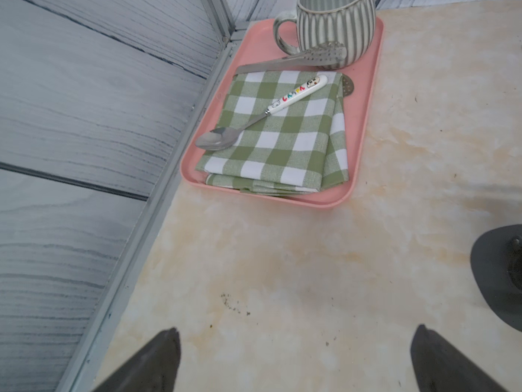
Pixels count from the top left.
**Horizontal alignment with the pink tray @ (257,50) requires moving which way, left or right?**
left

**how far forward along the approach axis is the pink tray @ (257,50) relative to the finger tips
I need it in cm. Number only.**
40.5

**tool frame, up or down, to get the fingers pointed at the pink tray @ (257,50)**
up

